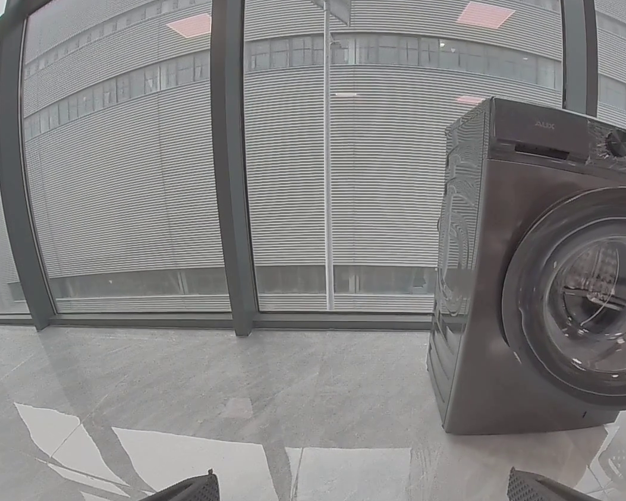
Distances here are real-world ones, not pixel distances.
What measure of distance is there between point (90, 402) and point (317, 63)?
1586 mm

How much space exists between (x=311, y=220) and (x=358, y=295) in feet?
1.337

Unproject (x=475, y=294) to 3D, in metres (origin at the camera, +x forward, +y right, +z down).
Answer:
(0.593, 0.344, 0.083)

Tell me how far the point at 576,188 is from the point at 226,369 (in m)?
1.232

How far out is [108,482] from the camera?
59.9cm

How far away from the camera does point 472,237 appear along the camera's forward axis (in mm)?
606

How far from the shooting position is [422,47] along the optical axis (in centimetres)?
115.9

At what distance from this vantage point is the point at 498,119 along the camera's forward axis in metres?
0.510

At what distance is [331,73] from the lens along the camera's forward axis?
124.8 cm

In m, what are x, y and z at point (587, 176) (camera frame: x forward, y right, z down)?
(0.490, 0.545, -0.186)

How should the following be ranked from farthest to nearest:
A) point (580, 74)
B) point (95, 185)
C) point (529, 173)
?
1. point (95, 185)
2. point (580, 74)
3. point (529, 173)

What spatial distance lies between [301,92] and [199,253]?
33.80 inches

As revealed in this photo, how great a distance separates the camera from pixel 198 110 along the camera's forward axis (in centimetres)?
133.6

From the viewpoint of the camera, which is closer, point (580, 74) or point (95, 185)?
point (580, 74)

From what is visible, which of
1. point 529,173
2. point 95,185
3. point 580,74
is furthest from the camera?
point 95,185

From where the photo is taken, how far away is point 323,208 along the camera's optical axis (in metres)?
1.377

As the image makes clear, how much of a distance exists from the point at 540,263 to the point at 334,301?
40.50 inches

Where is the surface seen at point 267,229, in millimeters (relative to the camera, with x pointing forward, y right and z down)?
(1439, -209, -98)

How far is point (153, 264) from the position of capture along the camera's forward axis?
155.0 centimetres

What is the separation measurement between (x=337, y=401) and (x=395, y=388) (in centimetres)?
20.4

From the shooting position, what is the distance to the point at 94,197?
1507 millimetres

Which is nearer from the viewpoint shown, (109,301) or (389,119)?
(389,119)

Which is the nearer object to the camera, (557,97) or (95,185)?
(557,97)
